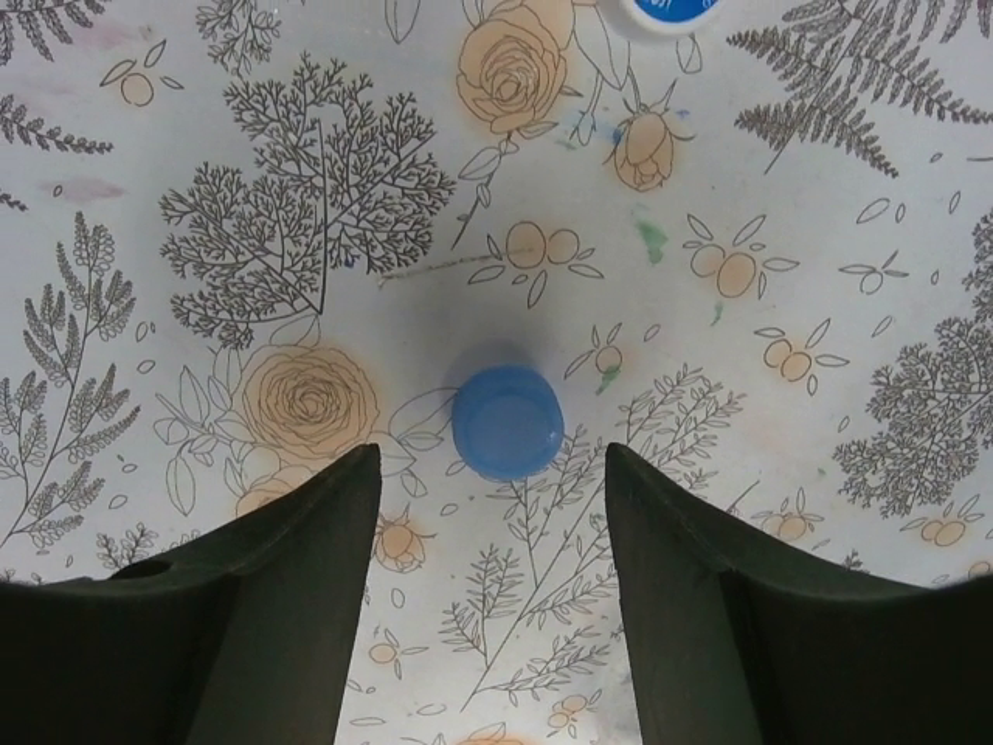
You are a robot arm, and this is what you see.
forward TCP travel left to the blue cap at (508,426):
1.9 cm
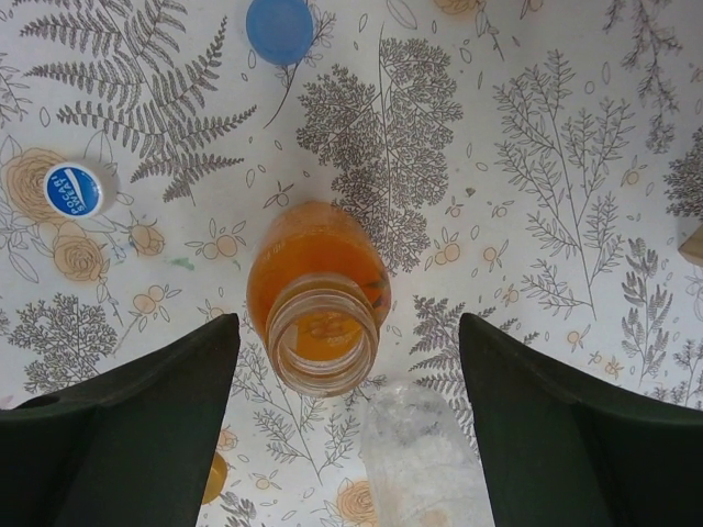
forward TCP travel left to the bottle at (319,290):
0.8 cm
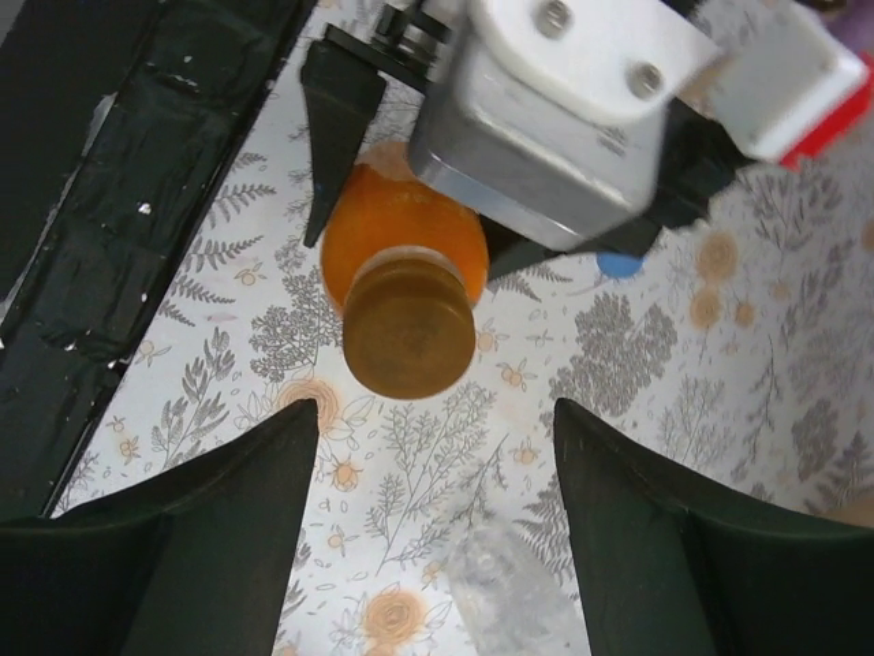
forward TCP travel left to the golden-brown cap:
1.9 cm
